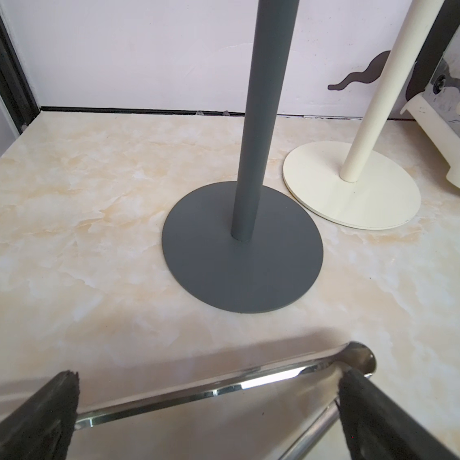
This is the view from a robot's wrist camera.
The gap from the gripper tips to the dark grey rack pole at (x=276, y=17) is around 0.154 m.
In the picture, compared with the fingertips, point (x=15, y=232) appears higher.
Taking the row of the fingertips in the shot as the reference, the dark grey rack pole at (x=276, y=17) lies above it.
